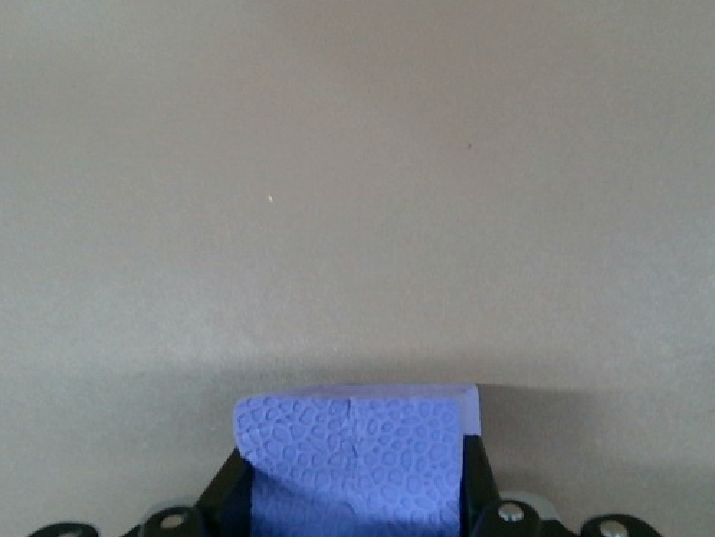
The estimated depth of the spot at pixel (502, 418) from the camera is 18.2 centimeters.
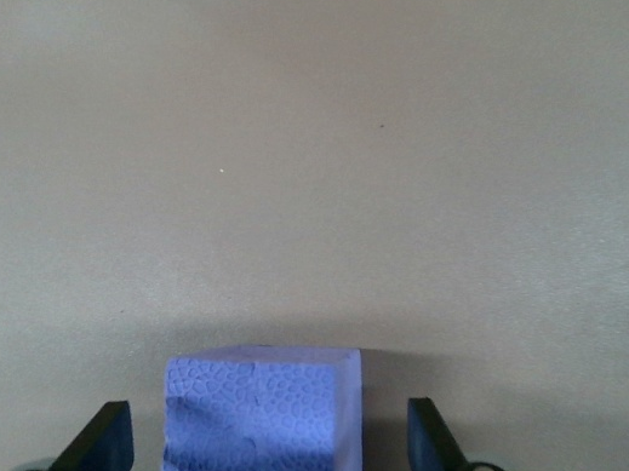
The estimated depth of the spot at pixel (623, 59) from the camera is 19.2 centimeters.
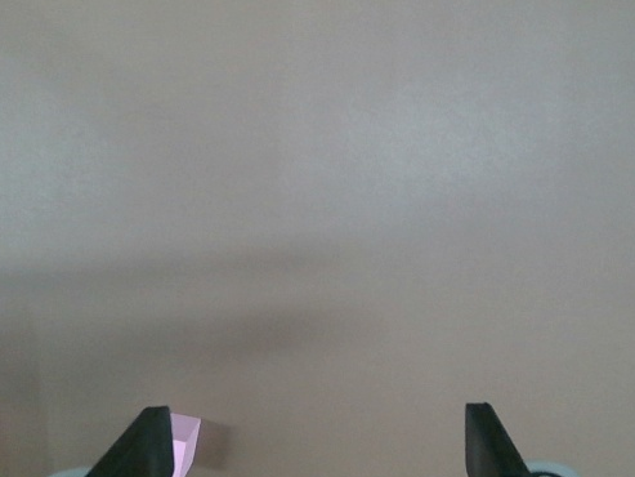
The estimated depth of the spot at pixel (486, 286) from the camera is 59.4 centimeters.
